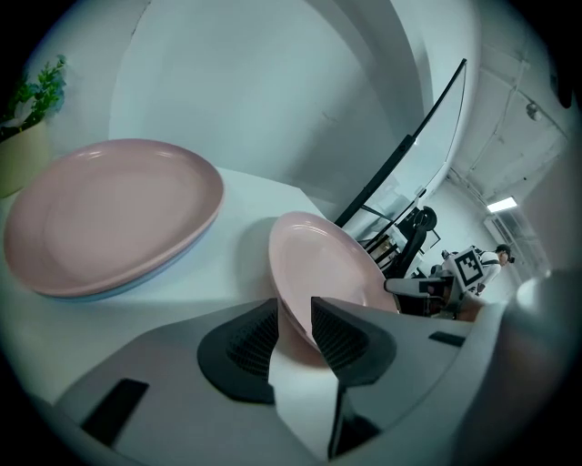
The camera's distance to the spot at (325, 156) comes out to 63.0 centimetres.
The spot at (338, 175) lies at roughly 78.8 centimetres from the camera.
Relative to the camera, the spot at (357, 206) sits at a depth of 50.2 centimetres.
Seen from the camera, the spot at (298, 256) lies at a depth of 20.5 centimetres.
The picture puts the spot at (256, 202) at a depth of 25.5 centimetres.
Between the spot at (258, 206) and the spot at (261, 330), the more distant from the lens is the spot at (258, 206).
